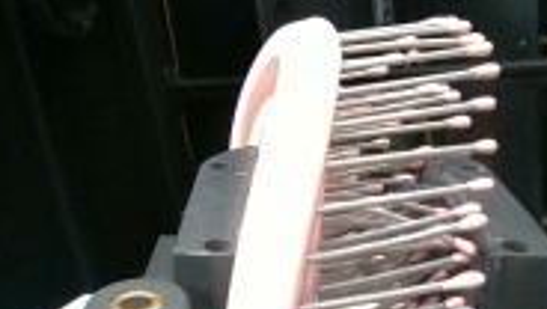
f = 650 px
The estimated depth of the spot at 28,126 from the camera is 139 centimetres.
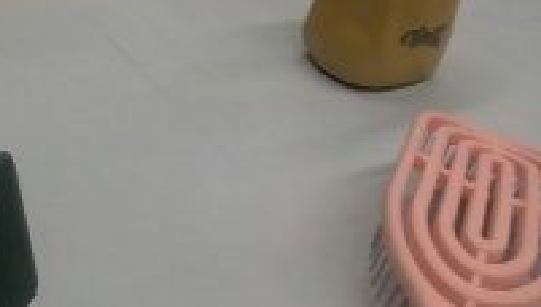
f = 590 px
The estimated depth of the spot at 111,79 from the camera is 30 centimetres.
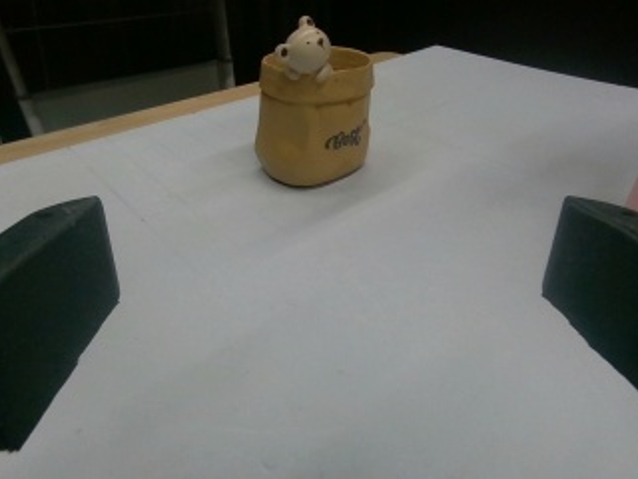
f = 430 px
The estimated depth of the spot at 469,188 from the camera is 31 centimetres.
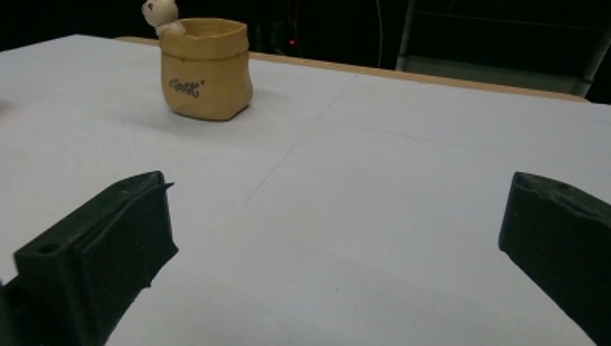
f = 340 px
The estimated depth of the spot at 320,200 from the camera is 22 centimetres.
